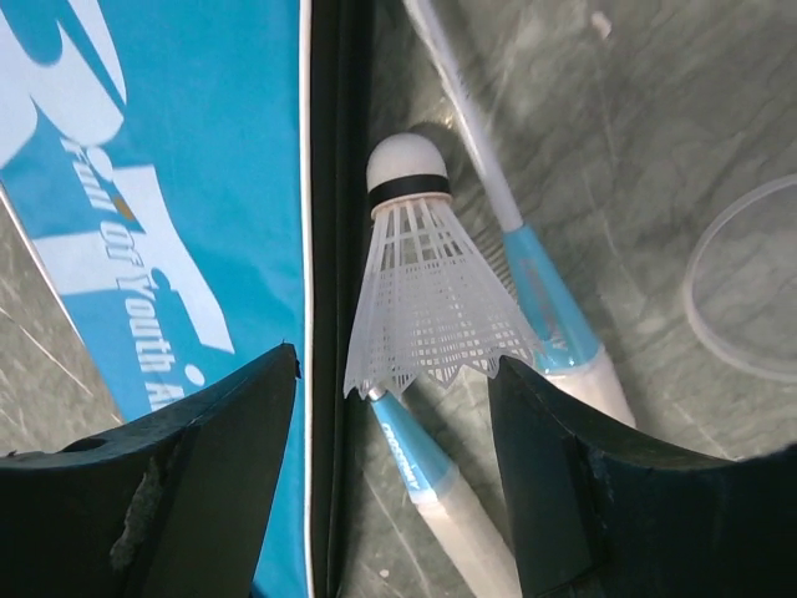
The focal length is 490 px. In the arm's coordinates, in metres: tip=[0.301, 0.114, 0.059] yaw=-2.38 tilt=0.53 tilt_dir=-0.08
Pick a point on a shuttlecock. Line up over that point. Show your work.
Shuttlecock: at (430, 299)
Spot straight below the gripper: (390, 357)
Offset right in the image ≈ 0.009 m
Offset up in the image ≈ 0.017 m
Image right, in the arm's axes = (cos(yaw), sin(yaw)) = (cos(-2.38), sin(-2.38)) = (-0.724, -0.690)
Image up, in the arm's axes = (-sin(yaw), cos(yaw)) = (0.690, -0.724)
Move = offset right · image right + offset up · image up = 0.009 · (-0.724, -0.690) + 0.017 · (0.690, -0.724) = (0.005, -0.019) m
Target = tip + move = (0.301, 0.114) + (0.005, -0.019) = (0.306, 0.095) m
Length of the move = √(0.005² + (-0.019)²) = 0.01965 m
Lined up before the move (within 0.02 m)? 0.01965 < 0.02, so yes
